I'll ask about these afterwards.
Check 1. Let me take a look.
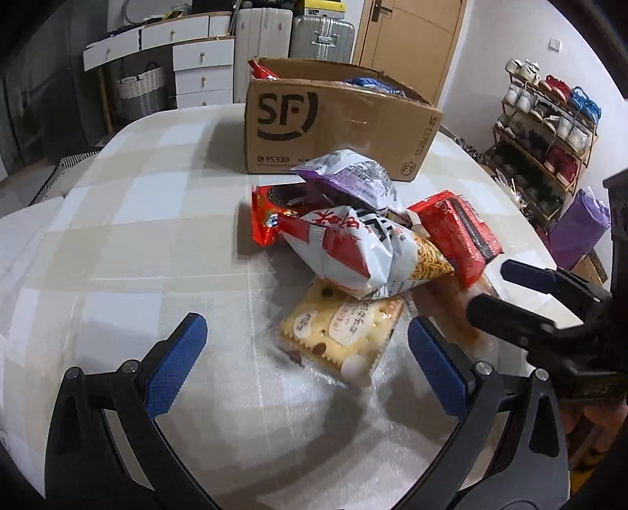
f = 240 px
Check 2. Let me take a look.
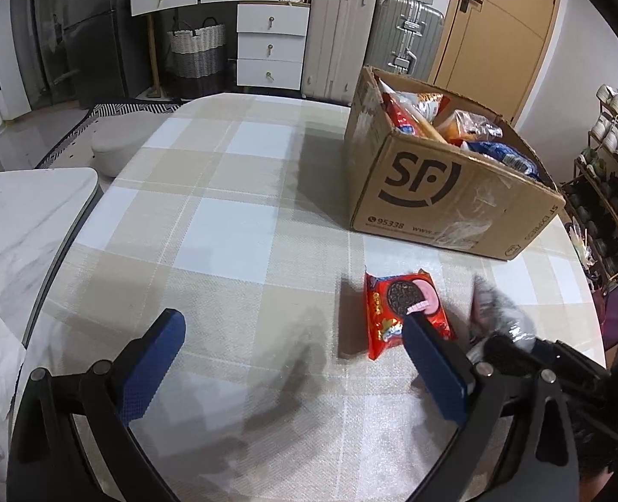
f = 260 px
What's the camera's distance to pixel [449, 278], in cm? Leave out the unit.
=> 22.1
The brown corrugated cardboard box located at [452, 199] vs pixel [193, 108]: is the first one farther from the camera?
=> No.
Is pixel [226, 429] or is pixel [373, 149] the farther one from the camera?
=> pixel [373, 149]
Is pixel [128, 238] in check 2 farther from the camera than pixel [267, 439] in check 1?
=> Yes.
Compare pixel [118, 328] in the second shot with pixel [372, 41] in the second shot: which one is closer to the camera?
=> pixel [118, 328] in the second shot
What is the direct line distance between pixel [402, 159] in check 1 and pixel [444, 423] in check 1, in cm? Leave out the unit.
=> 25.6
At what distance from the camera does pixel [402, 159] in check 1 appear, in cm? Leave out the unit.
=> 24.4
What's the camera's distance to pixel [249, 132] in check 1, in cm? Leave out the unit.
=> 21.1
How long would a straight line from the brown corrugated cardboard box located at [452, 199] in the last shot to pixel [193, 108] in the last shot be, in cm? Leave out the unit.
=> 36.0
